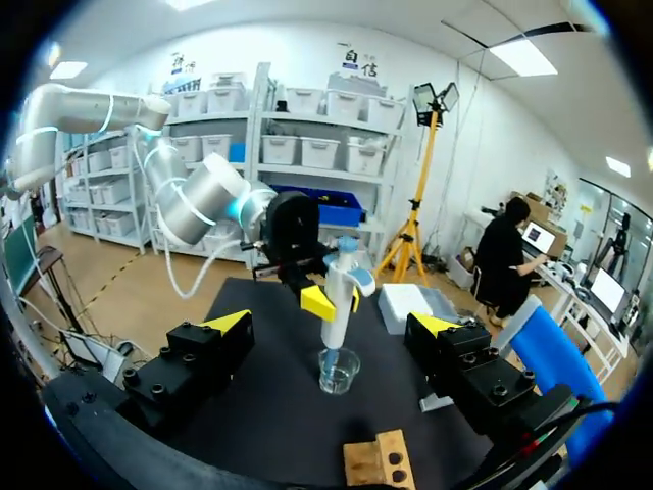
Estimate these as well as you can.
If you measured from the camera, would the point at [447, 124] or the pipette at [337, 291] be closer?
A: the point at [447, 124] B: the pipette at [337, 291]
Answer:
B: the pipette at [337, 291]
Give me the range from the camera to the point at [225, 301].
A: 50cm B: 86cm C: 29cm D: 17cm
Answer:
A: 50cm
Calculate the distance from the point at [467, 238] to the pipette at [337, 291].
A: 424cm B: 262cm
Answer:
B: 262cm
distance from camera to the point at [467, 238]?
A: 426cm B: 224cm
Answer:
B: 224cm
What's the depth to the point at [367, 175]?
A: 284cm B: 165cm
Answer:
B: 165cm
